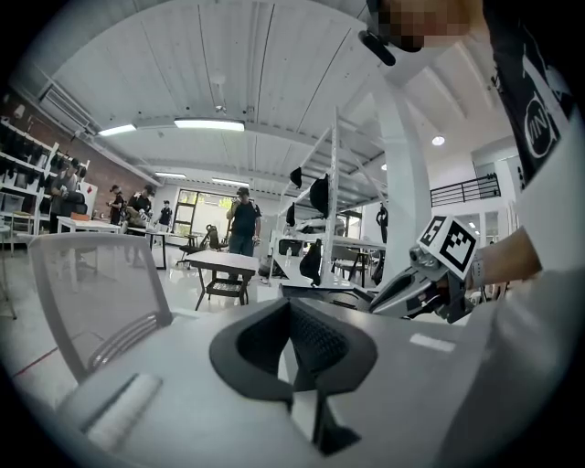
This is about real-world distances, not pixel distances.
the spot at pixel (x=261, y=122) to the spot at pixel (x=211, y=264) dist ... 2.47 meters
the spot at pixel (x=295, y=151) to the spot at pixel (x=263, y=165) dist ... 1.22 meters
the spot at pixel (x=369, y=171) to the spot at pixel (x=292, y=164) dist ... 2.57 meters
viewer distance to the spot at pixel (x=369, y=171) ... 3.92 meters
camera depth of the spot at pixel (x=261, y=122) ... 2.07 meters
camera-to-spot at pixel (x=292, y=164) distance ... 3.51 meters
